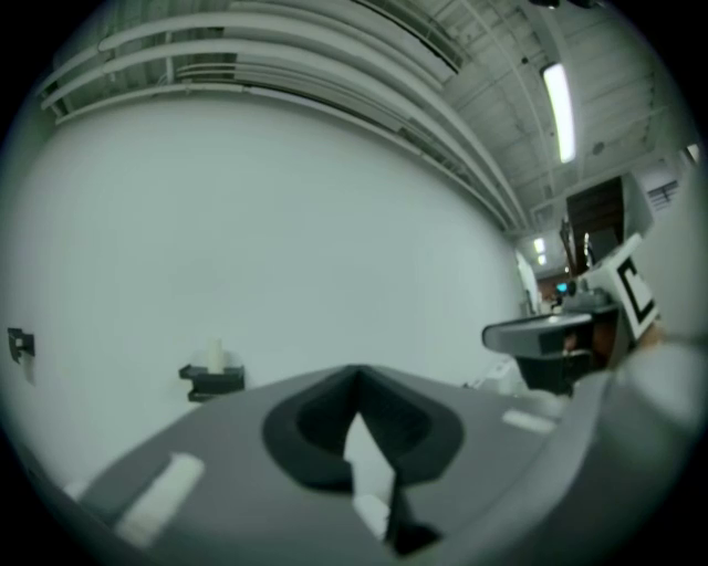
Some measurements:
distance camera to the bare white wall at pixel [277, 220] (inches): 22.2
distance camera to the spot at pixel [332, 312] (inches): 23.7
distance camera to the spot at pixel [252, 307] (inches): 18.5
distance camera to the spot at pixel [459, 334] (inches): 39.4
distance camera to the spot at pixel [482, 352] (inches): 45.8
